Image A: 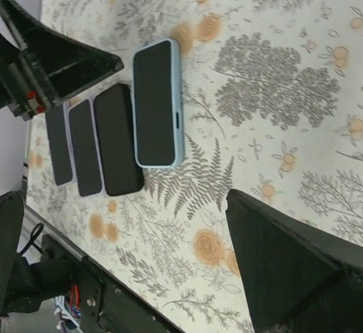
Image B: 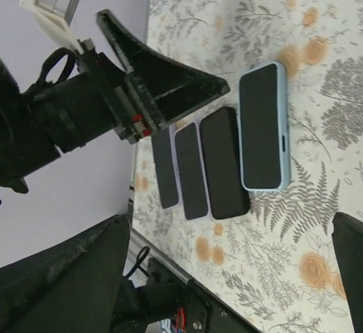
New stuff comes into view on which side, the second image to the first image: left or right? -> Right.
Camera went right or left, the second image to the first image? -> Right.
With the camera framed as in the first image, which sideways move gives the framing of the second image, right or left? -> Left.
